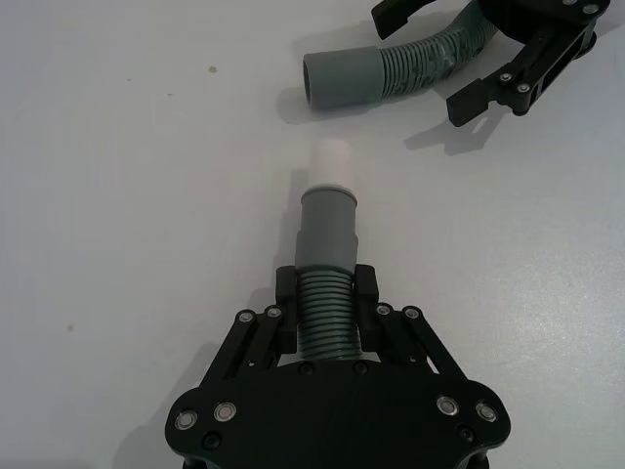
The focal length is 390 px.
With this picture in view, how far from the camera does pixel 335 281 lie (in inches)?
6.48

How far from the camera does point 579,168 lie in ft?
0.73

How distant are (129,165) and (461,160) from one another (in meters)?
0.18

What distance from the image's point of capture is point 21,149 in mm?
195

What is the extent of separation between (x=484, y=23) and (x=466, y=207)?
115 millimetres

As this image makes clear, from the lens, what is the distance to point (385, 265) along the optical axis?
17.8 cm

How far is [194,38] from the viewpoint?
0.24 metres

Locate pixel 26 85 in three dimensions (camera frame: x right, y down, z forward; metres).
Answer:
(-0.159, -0.079, 0.211)

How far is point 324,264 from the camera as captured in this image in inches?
6.52

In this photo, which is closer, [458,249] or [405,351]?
[405,351]

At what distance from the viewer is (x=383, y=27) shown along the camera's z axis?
23.6cm

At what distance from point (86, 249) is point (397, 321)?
14.5 cm

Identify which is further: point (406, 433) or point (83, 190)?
point (83, 190)

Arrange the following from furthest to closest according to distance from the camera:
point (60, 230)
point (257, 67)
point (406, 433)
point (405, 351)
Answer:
point (257, 67), point (60, 230), point (405, 351), point (406, 433)

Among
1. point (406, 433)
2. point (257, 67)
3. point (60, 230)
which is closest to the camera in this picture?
point (406, 433)

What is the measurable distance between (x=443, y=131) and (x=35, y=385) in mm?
232

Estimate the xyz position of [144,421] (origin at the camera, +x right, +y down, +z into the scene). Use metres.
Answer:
(-0.068, 0.077, 0.153)

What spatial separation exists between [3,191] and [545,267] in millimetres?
269

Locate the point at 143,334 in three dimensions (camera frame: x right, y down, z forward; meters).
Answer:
(-0.074, 0.046, 0.166)

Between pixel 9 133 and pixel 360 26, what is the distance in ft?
0.72

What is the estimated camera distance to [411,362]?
5.09 inches

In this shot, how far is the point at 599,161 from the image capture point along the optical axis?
22.6 centimetres

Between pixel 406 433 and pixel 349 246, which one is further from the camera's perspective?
pixel 349 246
